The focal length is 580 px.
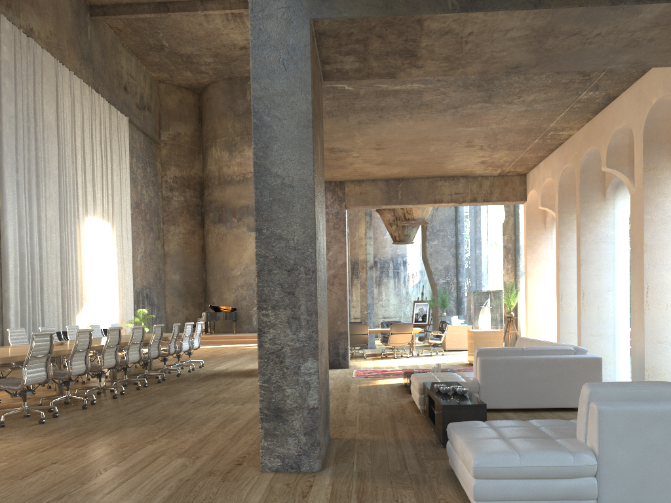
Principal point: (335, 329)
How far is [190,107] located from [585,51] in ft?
81.4

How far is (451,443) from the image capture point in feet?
12.8

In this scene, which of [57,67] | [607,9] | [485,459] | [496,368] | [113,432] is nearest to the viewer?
[485,459]

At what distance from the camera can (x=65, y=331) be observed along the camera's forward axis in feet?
50.8

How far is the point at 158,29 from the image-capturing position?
68.6 feet

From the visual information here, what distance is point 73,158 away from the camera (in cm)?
1752

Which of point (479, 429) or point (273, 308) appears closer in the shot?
point (479, 429)

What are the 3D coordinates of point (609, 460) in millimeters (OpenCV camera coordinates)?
(1508, 719, 3166)

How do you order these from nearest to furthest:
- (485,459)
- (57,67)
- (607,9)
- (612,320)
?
(485,459) → (607,9) → (612,320) → (57,67)

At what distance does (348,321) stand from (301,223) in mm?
7793

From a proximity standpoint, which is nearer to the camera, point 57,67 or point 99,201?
point 57,67

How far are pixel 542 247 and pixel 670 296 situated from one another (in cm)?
503

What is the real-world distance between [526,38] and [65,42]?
1750cm

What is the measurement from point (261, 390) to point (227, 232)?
22371mm

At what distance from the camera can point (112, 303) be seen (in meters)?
20.0

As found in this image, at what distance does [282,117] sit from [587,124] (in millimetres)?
6073

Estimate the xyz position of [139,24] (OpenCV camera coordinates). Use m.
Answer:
(-6.96, -10.85, 20.49)

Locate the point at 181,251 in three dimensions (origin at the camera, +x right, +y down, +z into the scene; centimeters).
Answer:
(-703, -353, 2624)

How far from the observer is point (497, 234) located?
39835mm

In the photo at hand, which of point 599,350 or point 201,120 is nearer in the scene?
point 599,350

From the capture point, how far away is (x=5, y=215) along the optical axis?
1419cm

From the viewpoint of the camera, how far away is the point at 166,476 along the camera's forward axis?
4.17 m

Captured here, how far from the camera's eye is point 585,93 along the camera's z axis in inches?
285
